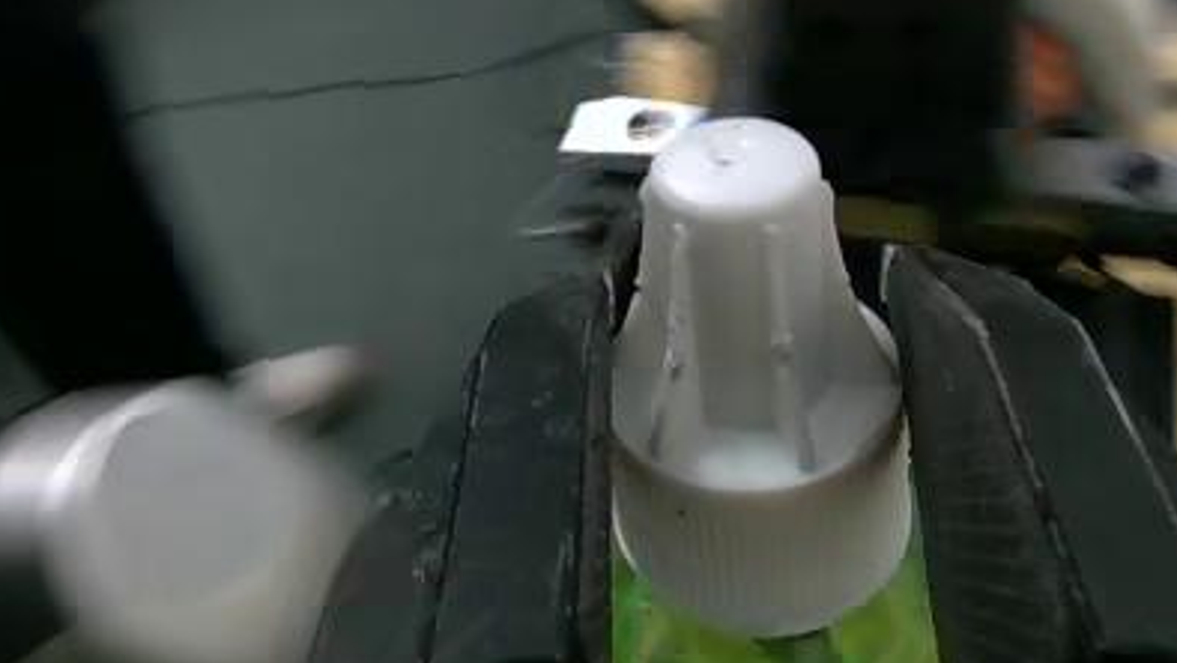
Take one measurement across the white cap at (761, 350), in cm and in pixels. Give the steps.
True size ≈ 4.5 cm
Opposite edges: (761, 120), (761, 634)
Size in pixels = 634 - 120 = 514 px
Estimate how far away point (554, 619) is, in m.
0.061
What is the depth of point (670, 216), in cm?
8.9
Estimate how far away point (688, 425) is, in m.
0.093
